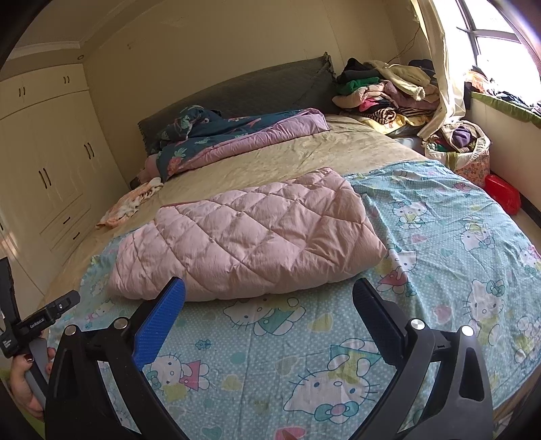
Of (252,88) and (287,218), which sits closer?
(287,218)

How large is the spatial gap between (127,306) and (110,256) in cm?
35.3

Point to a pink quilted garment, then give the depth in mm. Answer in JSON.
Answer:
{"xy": [247, 237], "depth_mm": 343}

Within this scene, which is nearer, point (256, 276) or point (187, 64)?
point (256, 276)

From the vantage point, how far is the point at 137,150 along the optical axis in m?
2.17

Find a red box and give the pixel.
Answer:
(502, 192)

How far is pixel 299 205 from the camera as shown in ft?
1.21

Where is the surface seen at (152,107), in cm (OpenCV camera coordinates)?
(-138.7, -135.4, 190.0)

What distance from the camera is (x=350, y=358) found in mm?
205

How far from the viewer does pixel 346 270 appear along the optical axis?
275mm

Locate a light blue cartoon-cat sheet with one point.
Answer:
[456, 243]

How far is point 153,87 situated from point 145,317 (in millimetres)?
2679

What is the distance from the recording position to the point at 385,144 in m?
0.76

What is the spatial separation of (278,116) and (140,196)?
3.476 feet

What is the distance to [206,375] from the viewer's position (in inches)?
9.03

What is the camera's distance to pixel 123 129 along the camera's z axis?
2008mm

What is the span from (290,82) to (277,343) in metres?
2.07

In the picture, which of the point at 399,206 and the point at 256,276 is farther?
the point at 399,206

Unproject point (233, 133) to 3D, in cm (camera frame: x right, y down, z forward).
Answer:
(-24.5, -60.7, 131.5)

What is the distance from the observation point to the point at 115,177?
225.9 centimetres
